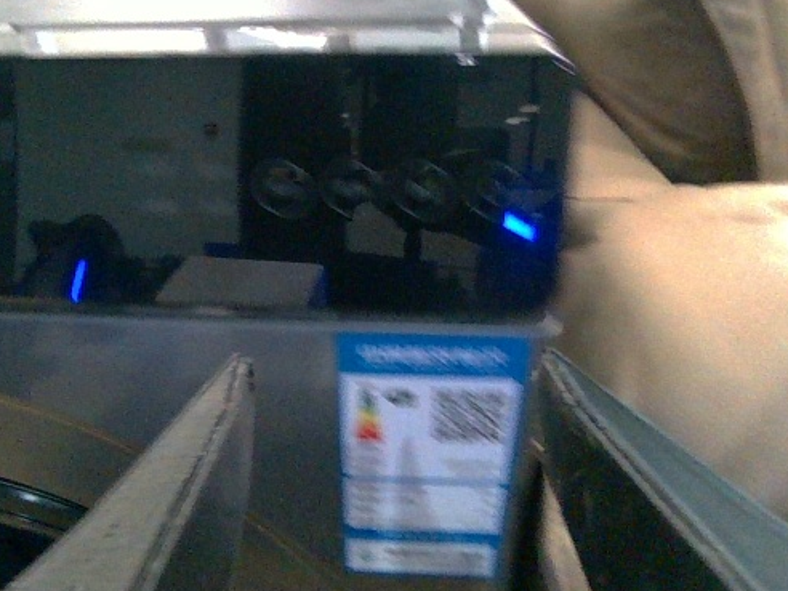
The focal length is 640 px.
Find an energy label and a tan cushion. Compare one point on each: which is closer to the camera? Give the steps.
Energy label: at (430, 473), depth ≈ 25.3 cm
Tan cushion: at (678, 152), depth ≈ 57.0 cm
Compare the depths: 25.3 < 57.0
Closer to the camera: energy label
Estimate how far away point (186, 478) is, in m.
0.071
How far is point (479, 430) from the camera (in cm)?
24.1
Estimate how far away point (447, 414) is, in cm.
24.0
